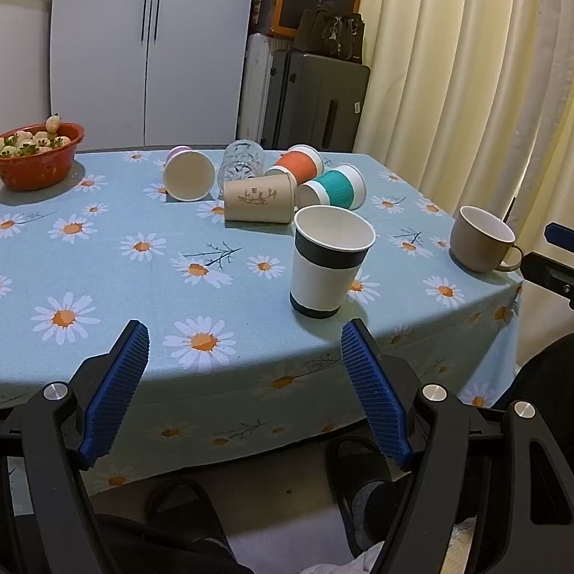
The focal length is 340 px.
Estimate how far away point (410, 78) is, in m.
1.100
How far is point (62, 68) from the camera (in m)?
1.347
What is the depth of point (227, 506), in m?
0.463
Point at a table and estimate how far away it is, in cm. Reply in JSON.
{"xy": [115, 279], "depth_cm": 33.3}
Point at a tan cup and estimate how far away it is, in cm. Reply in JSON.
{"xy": [259, 201], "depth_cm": 42.5}
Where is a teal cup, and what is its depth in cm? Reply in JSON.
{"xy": [332, 194], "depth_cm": 45.9}
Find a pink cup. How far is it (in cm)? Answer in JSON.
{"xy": [189, 175], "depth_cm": 47.1}
